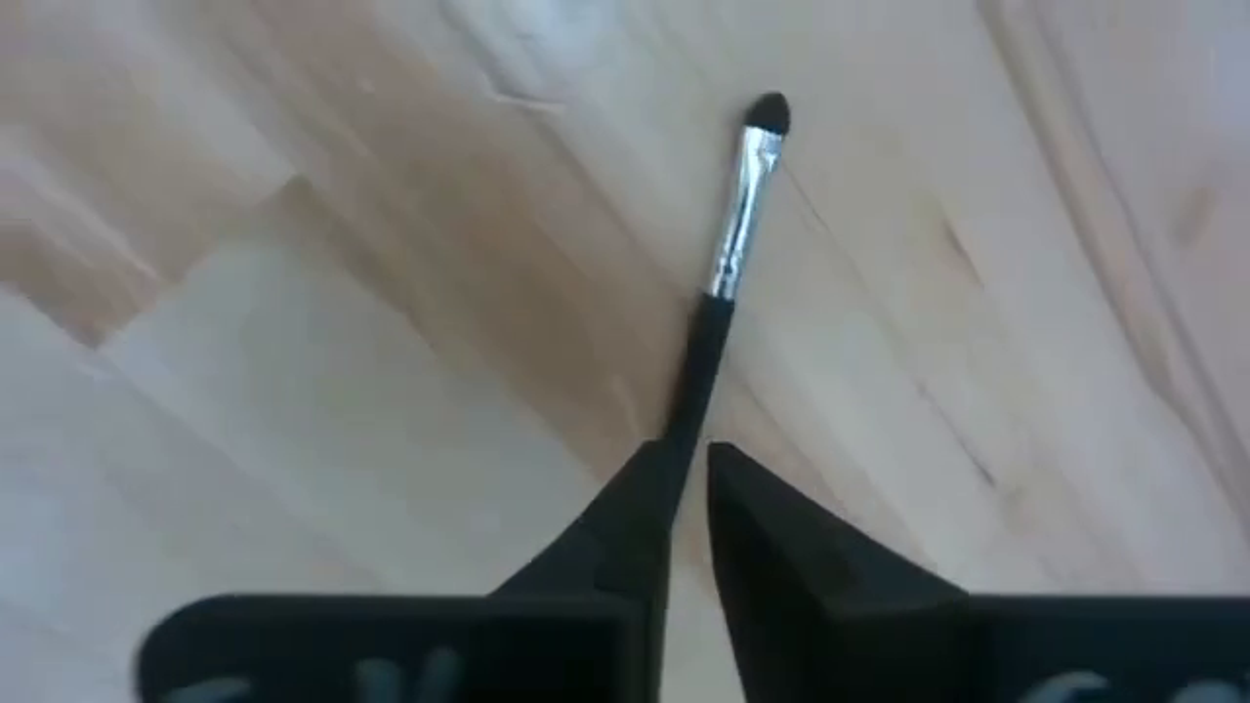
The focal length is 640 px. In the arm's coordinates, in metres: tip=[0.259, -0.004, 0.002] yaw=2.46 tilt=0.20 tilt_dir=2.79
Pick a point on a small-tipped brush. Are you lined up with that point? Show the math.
Small-tipped brush: pixel (733, 233)
Spot straight below the gripper: (662, 428)
Error right in the image ≈ 0.013 m
Error up in the image ≈ 0.038 m
Image right, in the arm's axes = (cos(yaw), sin(yaw)) = (cos(2.46), sin(2.46)) = (-0.777, 0.630)
Image up, in the arm's axes = (-sin(yaw), cos(yaw)) = (-0.630, -0.777)
Move = error right × image right + error up × image up = 0.013 × (-0.777, 0.630) + 0.038 × (-0.630, -0.777) = (-0.034, -0.021) m
Goal = tip + move = (0.259, -0.004) + (-0.034, -0.021) = (0.225, -0.025) m
Distance to move = √((-0.034)² + (-0.021)²) = 0.040 m
Lined up (within 0.02 m)? 0.040 ≥ 0.02, so no
